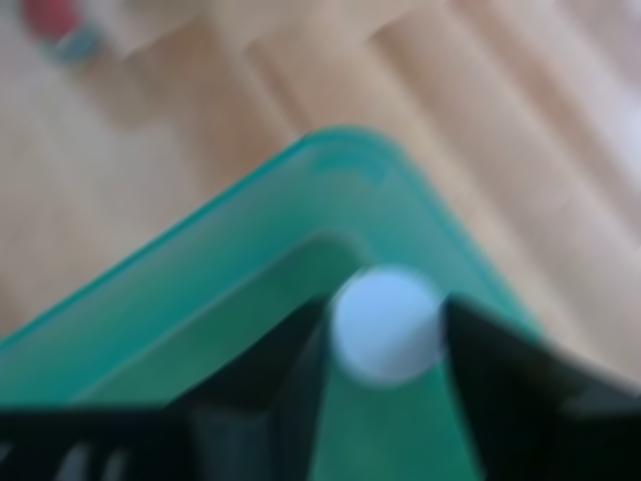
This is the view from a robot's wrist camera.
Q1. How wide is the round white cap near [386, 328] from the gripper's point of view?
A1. 2.5 cm

